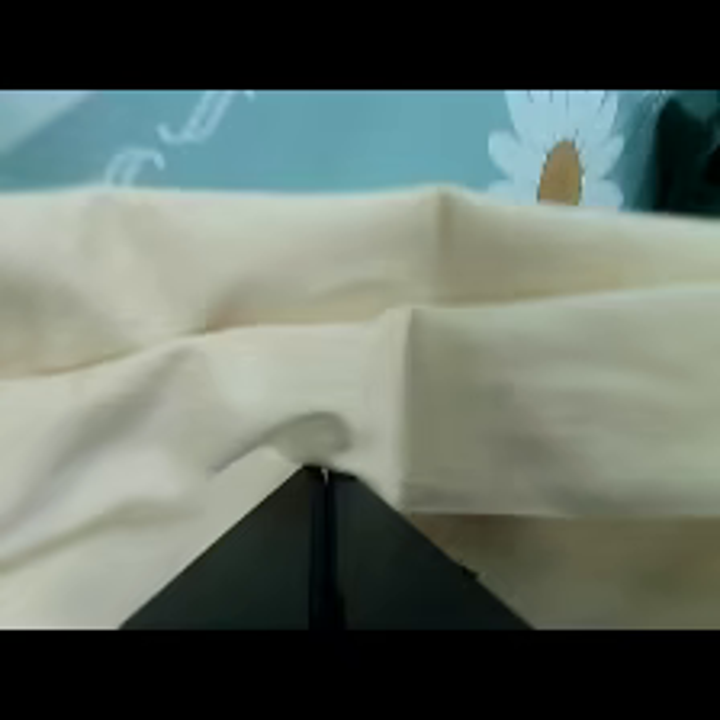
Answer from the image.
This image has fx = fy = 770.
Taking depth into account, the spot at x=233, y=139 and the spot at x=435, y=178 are 9.3 cm apart.
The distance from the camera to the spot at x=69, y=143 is 17.8 cm.
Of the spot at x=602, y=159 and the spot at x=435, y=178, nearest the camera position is the spot at x=435, y=178.
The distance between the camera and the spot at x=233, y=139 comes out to 21.1 cm.
